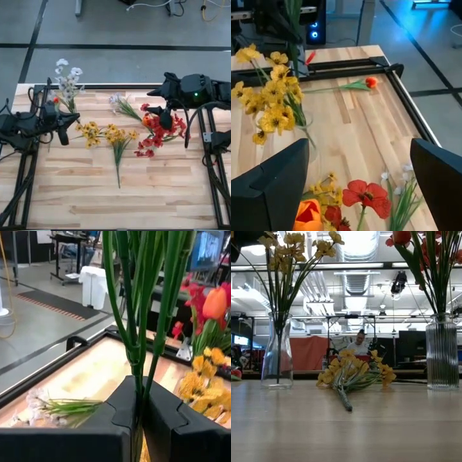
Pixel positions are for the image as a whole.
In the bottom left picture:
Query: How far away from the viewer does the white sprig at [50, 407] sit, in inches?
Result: ~17.6 in
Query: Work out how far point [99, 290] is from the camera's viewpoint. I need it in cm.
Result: ~321.9 cm
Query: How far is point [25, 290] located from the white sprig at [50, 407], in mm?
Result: ~3737 mm
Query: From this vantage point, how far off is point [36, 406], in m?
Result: ~0.425 m
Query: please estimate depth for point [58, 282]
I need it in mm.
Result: ~4371 mm
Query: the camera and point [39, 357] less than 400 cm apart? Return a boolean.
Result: true
